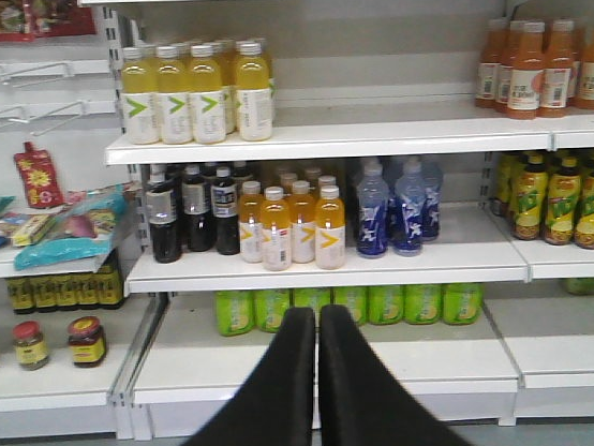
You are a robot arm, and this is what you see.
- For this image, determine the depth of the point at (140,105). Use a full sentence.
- Measured from the camera, the point at (140,105) is 41.3 in away.
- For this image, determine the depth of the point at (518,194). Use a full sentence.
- Measured from the camera, the point at (518,194) is 49.7 in away.
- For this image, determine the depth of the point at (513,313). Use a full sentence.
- Measured from the camera, the point at (513,313) is 57.2 in away.
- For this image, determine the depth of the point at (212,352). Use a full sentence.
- Measured from the camera, the point at (212,352) is 54.0 in away.
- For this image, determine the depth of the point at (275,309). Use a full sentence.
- Measured from the camera, the point at (275,309) is 54.2 in away.
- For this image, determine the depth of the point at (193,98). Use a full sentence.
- Measured from the camera, the point at (193,98) is 40.9 in away.
